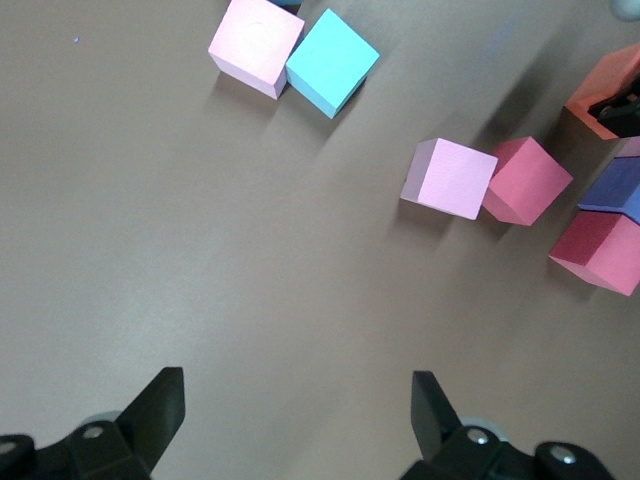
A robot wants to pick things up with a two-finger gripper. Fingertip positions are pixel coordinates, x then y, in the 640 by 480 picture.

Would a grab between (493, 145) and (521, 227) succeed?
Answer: Yes

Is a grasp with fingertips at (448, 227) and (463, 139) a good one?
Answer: Yes

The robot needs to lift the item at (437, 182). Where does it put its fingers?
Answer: [[482, 225], [486, 136]]

